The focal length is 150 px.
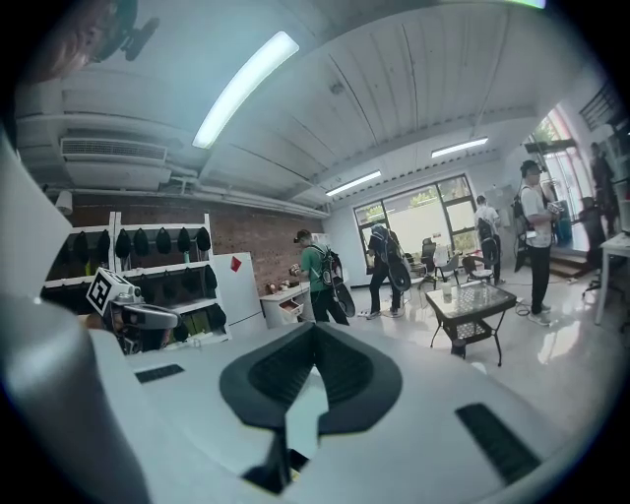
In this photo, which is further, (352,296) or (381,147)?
(352,296)

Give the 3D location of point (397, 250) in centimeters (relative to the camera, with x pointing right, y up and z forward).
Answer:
(127.4, -0.8, 214.0)

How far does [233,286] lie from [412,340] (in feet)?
7.391

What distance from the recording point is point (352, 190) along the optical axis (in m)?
3.999

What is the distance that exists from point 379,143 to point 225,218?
2.937 meters

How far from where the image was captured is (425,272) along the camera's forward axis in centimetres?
262.8

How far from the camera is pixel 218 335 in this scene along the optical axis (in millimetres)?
1351

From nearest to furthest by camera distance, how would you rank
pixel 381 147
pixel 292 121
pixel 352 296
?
1. pixel 292 121
2. pixel 381 147
3. pixel 352 296

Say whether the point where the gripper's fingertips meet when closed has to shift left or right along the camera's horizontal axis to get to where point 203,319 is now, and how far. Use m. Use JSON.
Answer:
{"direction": "left", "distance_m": 1.292}

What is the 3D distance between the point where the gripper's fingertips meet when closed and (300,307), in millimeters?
2334

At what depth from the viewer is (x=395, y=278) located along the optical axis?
2.140 m

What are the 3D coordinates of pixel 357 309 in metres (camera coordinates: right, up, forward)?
(0.859, -1.202, 2.817)

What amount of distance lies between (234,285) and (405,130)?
10.989ft

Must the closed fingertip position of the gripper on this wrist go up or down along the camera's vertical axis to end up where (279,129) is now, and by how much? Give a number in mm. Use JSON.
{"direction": "up", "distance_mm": 1563}

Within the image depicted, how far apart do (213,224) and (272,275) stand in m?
1.447

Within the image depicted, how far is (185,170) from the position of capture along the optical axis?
4.739 feet

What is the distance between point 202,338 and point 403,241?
4.671 m

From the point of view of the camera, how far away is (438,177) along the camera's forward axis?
3.059 m

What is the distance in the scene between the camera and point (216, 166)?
1.824m

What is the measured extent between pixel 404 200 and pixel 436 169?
47.44 inches

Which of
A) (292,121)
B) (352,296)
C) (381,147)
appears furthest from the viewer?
(352,296)

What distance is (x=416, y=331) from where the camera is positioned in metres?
1.561

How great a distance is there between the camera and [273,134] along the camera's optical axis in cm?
159.3

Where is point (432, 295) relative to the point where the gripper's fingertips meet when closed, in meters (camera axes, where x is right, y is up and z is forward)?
(1.098, -0.373, 1.033)

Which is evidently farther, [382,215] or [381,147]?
[382,215]

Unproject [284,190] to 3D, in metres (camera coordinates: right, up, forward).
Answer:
(-0.683, 1.349, 3.195)

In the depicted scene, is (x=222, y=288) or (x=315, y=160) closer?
(x=222, y=288)
